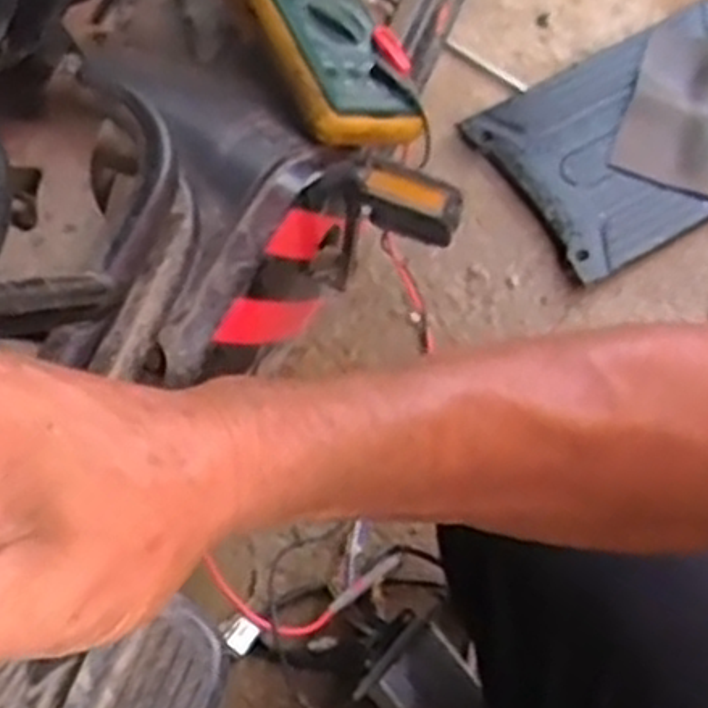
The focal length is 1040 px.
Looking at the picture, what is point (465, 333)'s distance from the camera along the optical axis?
0.969 m

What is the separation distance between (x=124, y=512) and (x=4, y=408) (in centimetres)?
3.8

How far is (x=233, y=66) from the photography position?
77.3cm

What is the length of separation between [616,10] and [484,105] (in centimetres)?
20.3

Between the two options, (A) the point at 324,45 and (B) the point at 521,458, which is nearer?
(B) the point at 521,458

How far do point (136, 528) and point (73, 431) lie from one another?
0.028 meters

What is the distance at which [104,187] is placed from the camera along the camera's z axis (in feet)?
1.953

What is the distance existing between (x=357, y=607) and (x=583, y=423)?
1.724 ft

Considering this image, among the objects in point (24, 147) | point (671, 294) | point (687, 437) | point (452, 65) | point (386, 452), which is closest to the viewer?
point (386, 452)

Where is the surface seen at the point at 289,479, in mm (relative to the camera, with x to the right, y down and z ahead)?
(-18, 35, 289)

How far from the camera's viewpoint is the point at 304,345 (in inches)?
38.68

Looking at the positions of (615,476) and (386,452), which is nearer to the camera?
(386,452)

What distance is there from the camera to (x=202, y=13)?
0.788 meters

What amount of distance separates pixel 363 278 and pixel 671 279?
1.000 ft

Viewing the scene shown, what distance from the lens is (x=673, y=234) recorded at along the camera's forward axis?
1.025 meters

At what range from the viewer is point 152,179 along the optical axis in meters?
0.495

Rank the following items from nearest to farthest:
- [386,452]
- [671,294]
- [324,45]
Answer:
[386,452]
[324,45]
[671,294]

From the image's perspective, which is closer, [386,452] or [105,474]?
[105,474]

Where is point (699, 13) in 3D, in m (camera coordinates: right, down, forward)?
(0.385, -0.380, 1.139)

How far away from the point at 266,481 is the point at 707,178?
0.860m

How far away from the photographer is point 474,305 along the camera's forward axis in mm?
996

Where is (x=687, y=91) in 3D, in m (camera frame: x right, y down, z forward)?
(0.353, -0.278, 1.079)

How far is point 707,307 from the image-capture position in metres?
1.002
